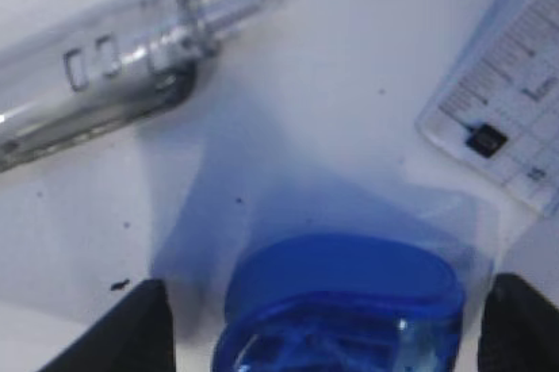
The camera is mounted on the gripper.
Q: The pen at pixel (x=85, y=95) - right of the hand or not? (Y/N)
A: N
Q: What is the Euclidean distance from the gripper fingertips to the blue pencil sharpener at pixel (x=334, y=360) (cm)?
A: approx. 1.7 cm
